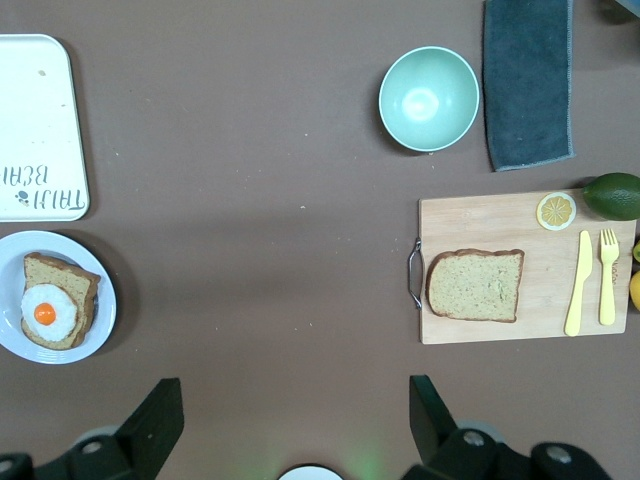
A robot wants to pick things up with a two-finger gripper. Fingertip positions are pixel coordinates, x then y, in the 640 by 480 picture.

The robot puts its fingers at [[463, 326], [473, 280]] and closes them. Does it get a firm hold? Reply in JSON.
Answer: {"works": true}

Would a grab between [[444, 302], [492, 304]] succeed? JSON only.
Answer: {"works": false, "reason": "too_narrow"}

